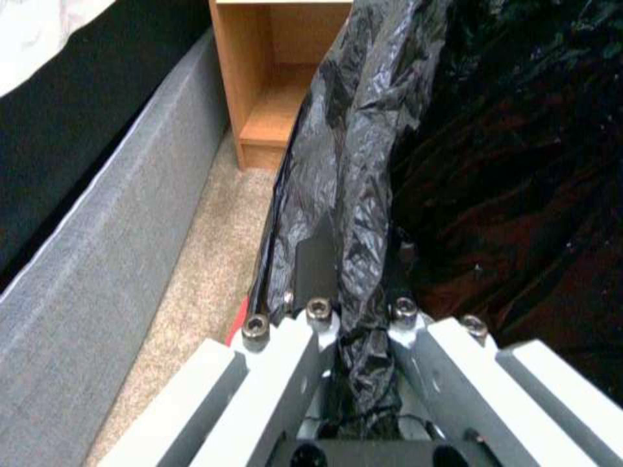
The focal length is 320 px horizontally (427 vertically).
Say the depth of point (x=336, y=117).
I'd estimate 13.4cm.
Say the depth of point (x=85, y=239).
I'd estimate 38.0cm.
Say the depth of the black bag at (x=351, y=195).
I'd estimate 10.3cm.
Say the depth of point (x=573, y=29).
I'd estimate 15.1cm.
